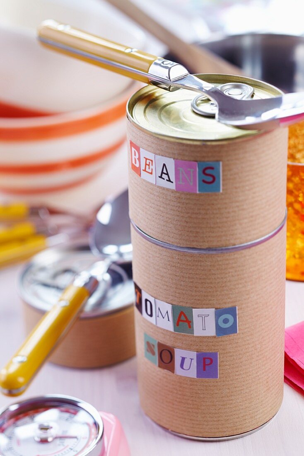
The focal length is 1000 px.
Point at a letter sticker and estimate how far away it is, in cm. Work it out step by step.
Location: (148, 307)
Opposite edges: (142, 289), (153, 324)
Span in the image = √((153 - 142)² + (324 - 289)²) = 37 px
True span ≈ 1.8 cm
Distance from the camera = focal length × true span / span in the image = 1000 × 1.8 / 37 = 48.6 cm
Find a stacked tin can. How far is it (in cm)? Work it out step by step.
Location: (207, 263)
Opposite edges: (204, 74), (218, 438)
Span in the image = √((218 - 204)² + (438 - 74)²) = 364 px
True span ≈ 17.5 cm
Distance from the camera = focal length × true span / span in the image = 1000 × 17.5 / 364 = 48.1 cm
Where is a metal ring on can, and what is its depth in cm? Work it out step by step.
Location: (211, 249)
Opposite edges: (143, 238), (282, 227)
Span in the image = √((282 - 143)² + (238 - 227)²) = 139 px
True span ≈ 6.6 cm
Distance from the camera = focal length × true span / span in the image = 1000 × 6.6 / 139 = 47.5 cm
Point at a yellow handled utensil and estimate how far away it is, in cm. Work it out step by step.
Location: (110, 54)
Opposite edges: (39, 30), (184, 75)
Span in the image = √((184 - 39)² + (75 - 30)²) = 152 px
True span ≈ 7.8 cm
Distance from the camera = focal length × true span / span in the image = 1000 × 7.8 / 152 = 51.3 cm
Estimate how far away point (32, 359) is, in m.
0.51
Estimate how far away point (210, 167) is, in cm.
44.5
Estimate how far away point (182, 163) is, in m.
0.45
